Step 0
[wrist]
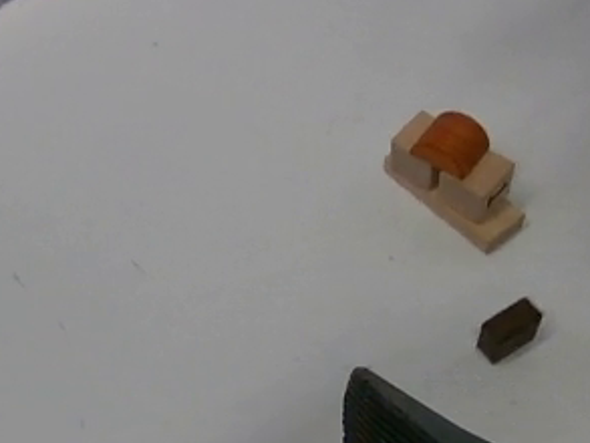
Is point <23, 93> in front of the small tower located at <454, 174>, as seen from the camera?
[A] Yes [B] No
B
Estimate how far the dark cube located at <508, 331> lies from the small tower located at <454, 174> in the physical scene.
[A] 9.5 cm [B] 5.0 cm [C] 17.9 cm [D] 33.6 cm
A
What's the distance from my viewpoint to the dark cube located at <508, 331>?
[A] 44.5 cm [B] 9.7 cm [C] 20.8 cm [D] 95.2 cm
A
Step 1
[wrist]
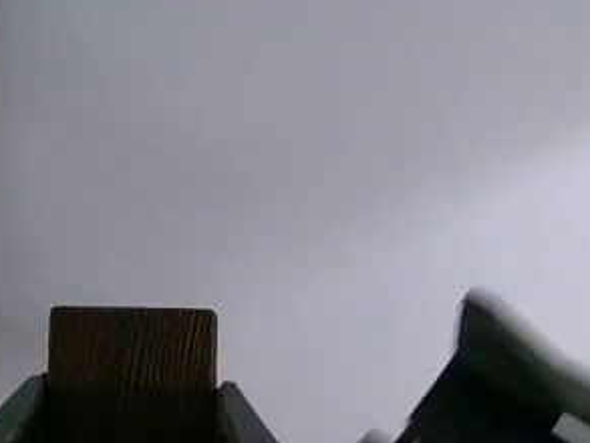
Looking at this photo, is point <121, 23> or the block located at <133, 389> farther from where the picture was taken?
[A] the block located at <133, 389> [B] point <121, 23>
B
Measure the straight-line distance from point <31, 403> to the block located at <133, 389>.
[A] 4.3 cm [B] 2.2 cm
B
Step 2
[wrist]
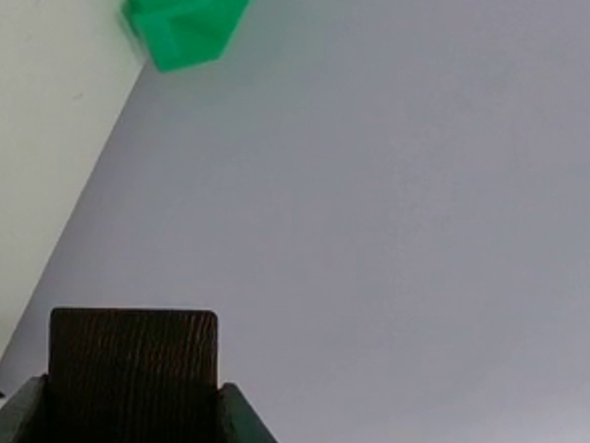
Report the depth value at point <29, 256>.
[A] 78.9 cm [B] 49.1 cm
A
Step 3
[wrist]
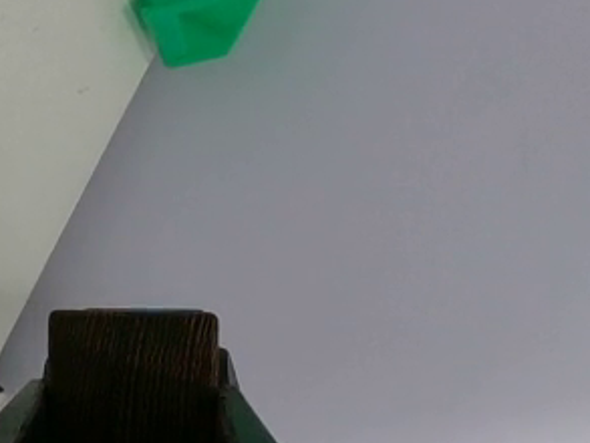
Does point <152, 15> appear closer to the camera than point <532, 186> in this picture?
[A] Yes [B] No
A
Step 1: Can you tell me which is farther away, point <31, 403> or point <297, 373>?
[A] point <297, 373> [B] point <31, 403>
A
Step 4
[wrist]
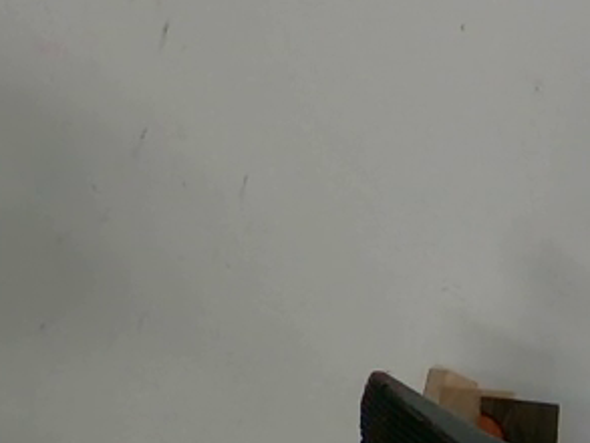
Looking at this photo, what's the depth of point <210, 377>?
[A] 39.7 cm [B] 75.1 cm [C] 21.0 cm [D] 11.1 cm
A
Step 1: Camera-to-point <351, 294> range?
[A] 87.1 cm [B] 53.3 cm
A
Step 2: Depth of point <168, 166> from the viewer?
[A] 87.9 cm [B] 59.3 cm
A
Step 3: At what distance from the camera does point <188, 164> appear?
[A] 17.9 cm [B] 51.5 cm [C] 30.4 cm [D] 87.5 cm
D
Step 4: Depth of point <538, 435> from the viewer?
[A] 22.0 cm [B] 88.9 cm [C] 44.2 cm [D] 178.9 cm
C
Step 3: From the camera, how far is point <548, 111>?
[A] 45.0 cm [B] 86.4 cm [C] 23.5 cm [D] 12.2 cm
B
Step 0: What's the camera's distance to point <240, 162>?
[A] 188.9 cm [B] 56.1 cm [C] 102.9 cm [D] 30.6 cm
B
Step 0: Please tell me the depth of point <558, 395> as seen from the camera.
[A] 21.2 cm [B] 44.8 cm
B
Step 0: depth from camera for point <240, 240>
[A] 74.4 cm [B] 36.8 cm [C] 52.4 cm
C
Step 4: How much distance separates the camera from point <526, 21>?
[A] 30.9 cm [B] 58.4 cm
B
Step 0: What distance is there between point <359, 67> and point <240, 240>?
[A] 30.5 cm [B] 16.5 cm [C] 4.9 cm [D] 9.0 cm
B
